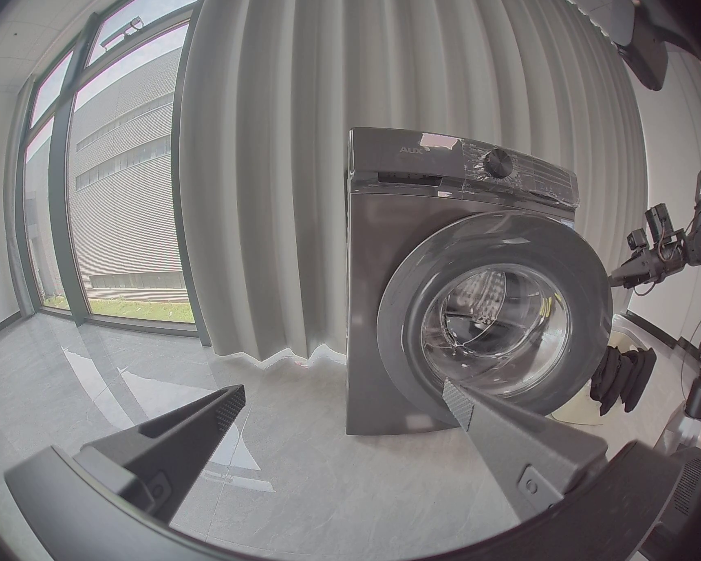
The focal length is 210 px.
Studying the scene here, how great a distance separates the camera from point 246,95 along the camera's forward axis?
57.0 centimetres

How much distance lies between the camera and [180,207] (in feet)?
2.440

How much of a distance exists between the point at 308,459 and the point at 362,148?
2.673 feet

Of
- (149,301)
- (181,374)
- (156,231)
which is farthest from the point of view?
(149,301)

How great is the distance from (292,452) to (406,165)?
2.684ft

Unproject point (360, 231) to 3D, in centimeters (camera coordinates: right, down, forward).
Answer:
(2.0, -9.2, 39.4)

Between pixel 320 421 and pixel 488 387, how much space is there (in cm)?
55.1

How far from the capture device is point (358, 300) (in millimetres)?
439

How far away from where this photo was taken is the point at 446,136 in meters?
0.338

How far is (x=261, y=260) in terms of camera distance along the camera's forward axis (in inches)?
31.48

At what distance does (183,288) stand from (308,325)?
2.935 ft

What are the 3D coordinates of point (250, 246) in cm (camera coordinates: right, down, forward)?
(-38.3, -13.3, 75.7)

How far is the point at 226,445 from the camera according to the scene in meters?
0.517

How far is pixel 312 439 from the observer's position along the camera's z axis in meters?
0.589

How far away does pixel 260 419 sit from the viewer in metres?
0.641

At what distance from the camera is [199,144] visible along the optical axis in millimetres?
627

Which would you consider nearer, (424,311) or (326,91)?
(424,311)

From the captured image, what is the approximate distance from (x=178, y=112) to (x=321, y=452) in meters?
1.450

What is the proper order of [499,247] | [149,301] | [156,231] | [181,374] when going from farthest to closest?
[149,301] > [156,231] > [181,374] > [499,247]

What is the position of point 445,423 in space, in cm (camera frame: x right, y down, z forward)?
(31.5, 46.6, 58.3)

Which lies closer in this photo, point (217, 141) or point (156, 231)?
point (217, 141)

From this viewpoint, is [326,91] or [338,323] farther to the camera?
[338,323]

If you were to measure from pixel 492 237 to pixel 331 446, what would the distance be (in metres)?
0.727
